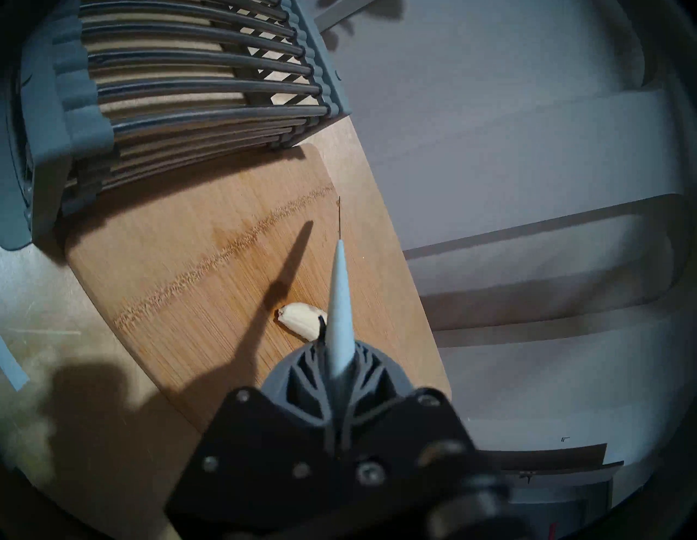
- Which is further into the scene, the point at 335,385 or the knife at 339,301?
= knife at 339,301
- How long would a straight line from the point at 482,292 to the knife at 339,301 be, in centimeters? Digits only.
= 183.5
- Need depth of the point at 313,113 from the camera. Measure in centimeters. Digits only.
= 18.9
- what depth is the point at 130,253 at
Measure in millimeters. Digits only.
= 131
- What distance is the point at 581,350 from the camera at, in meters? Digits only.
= 1.402
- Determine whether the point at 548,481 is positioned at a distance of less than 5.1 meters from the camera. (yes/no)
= Yes
